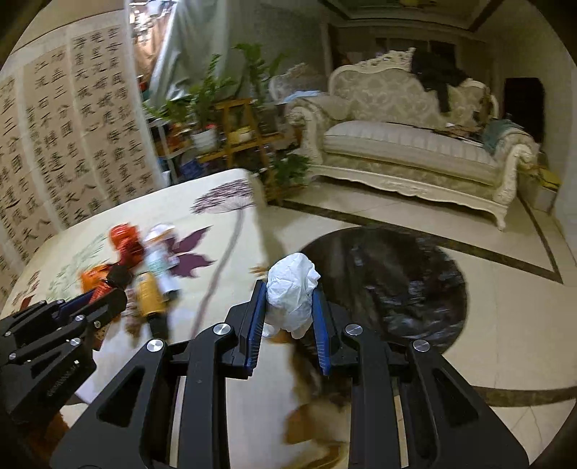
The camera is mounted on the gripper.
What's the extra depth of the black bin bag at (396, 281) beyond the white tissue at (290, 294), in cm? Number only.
24.0
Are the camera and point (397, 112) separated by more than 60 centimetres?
Yes
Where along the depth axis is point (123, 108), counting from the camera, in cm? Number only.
73.0
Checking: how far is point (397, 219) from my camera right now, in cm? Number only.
129.5
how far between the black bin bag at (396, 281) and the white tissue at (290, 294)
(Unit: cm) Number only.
30.8
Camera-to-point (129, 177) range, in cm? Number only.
89.2
